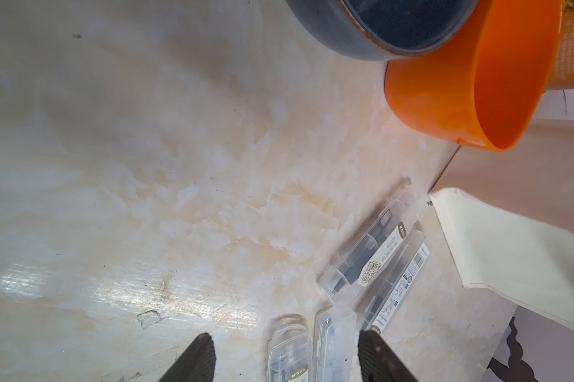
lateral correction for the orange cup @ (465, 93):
right
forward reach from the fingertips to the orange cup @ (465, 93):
10.1cm
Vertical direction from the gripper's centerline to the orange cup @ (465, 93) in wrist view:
up
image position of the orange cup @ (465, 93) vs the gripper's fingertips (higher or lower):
higher
